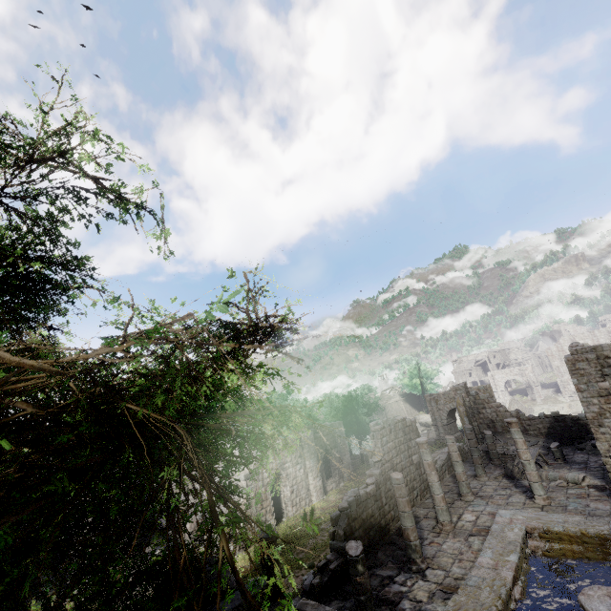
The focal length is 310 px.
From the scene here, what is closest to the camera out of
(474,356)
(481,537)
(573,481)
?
(481,537)

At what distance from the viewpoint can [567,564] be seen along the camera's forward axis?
10953mm

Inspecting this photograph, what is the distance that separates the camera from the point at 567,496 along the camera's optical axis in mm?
15211

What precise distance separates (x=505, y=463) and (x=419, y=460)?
22.9 feet

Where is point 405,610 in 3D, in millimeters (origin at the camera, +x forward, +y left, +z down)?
(9992, -3263, 9977)

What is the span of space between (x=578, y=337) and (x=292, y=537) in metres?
59.6

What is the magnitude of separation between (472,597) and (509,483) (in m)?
11.4

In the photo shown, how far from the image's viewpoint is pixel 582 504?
1419 centimetres

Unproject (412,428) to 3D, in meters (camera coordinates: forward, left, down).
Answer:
(20.22, -7.11, 8.12)

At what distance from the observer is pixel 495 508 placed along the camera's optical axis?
15445 millimetres

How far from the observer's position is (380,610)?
1023cm

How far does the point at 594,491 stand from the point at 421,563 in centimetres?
1054

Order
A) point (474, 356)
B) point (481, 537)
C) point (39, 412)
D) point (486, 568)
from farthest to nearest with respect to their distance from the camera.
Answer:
point (474, 356) → point (481, 537) → point (486, 568) → point (39, 412)

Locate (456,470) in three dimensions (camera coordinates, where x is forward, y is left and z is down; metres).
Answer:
(17.42, -8.63, 9.39)

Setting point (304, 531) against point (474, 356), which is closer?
point (304, 531)

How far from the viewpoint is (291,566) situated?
17.6 m

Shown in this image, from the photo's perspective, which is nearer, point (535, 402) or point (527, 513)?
point (527, 513)

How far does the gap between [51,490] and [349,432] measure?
134ft

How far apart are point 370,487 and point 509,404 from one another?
1637 inches

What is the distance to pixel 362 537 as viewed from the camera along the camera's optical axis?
13.8m

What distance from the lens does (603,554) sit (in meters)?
11.1

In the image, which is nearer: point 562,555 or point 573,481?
point 562,555

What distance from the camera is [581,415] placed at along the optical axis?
76.3 feet
